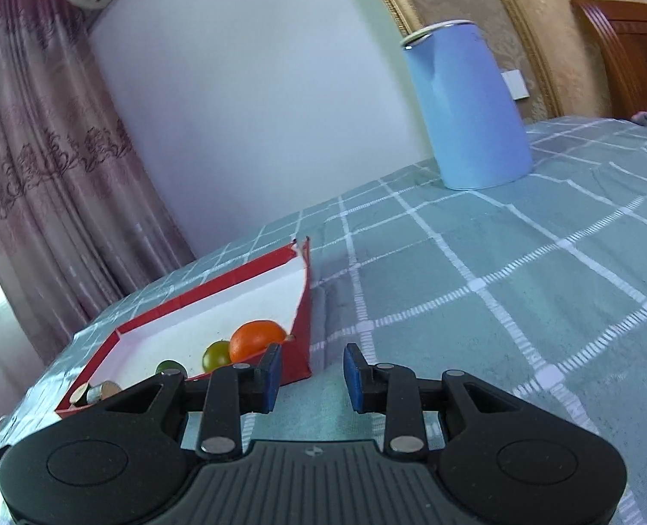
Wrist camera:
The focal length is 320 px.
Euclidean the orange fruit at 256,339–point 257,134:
1.081 m
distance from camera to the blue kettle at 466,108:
0.349 m
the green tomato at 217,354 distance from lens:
0.233 m
